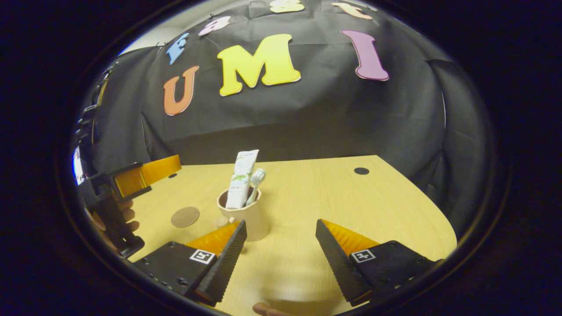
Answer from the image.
[request] Find out if the surface at column 243, row 88 is farther than 30 centimeters from the camera
(a) Yes (b) No
[reply] (a)
[request] Now determine: the surface at column 214, row 66 or the surface at column 171, row 148, which is farther from the camera?
(a) the surface at column 171, row 148 (b) the surface at column 214, row 66
[reply] (a)
[request] How far is the surface at column 202, row 122 from me, looking through this camera?
(a) 25.3 centimeters (b) 11.6 centimeters (c) 5.3 centimeters (d) 55.6 centimeters
[reply] (d)
[request] How far from the surface at column 189, row 123 is the surface at column 171, row 148?
(a) 107.7 centimeters (b) 24.5 centimeters (c) 65.7 centimeters (d) 40.1 centimeters
[reply] (b)
[request] Compute the depth of the surface at column 189, row 123 in camera coordinates.
(a) 572.4 centimeters (b) 56.5 centimeters (c) 264.6 centimeters (d) 122.3 centimeters
[reply] (b)
[request] Length of the straight line joining the surface at column 346, row 175 and the surface at column 202, row 122?
(a) 108.6 centimeters (b) 65.4 centimeters
[reply] (b)
[request] Measure the surface at column 243, row 88 to the surface at column 214, row 66, straight line.
(a) 23.1 centimeters (b) 13.4 centimeters
[reply] (a)
